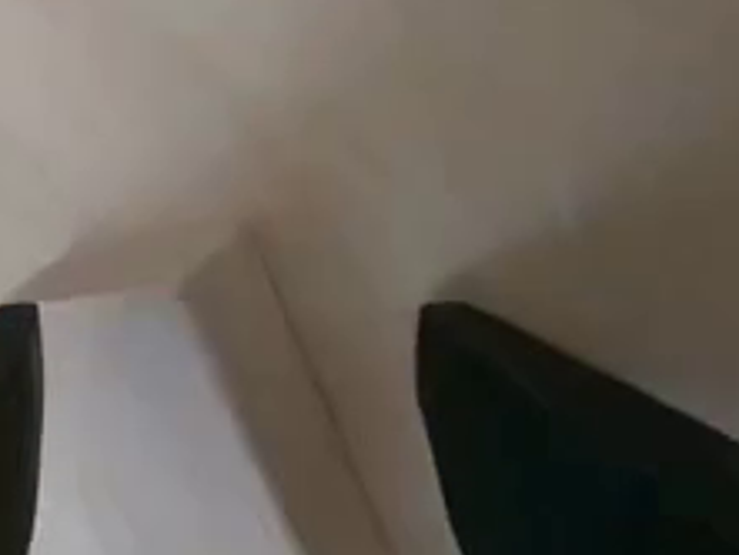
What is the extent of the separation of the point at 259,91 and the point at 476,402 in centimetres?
3.5

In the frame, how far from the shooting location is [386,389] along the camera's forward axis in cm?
11.6

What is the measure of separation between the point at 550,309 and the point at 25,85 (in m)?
0.06

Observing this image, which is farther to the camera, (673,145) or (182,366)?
(182,366)

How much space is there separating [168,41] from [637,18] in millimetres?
44

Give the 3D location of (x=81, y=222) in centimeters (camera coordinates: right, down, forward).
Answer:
(-3.3, -0.6, 12.2)

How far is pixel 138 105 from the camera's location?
11.1cm

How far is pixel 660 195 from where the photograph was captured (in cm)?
9.4

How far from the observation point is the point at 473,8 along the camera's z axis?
92mm

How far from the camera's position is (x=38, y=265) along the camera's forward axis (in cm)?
12.9

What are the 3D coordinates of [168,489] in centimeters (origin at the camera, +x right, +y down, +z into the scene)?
(-2.5, 2.6, 13.4)

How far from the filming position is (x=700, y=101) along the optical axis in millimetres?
89

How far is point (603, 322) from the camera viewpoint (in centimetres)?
10.2

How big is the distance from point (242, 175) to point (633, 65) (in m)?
0.04

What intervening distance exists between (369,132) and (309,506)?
0.153 feet

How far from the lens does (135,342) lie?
0.12 meters

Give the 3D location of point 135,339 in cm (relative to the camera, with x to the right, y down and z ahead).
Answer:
(-2.6, 0.7, 12.1)

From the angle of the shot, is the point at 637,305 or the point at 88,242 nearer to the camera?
the point at 637,305

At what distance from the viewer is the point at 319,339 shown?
0.12 meters
